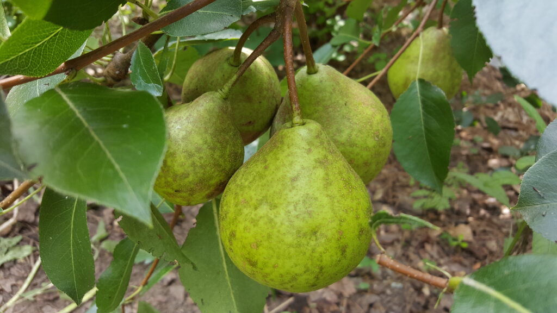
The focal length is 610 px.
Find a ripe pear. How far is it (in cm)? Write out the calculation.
Position in the image: (296, 211)
Endpoints: (289, 290), (304, 119)
Span in pixels = sqrt((304 - 289)**2 + (290 - 119)**2) = 172 px
Physical span ~ 7.9 cm
Depth = focal length * physical span / span in pixels = 610 * 7.9 / 172 = 28.0 cm
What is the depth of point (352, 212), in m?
0.28
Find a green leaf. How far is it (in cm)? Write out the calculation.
Position in the image: (95, 143)
Endpoints: (17, 112), (158, 169)
Span in pixels = sqrt((158 - 17)**2 + (169 - 112)**2) = 152 px
Physical span ~ 5.6 cm
Depth = focal length * physical span / span in pixels = 610 * 5.6 / 152 = 22.5 cm
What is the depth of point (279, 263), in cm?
27.4
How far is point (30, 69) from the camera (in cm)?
26.0
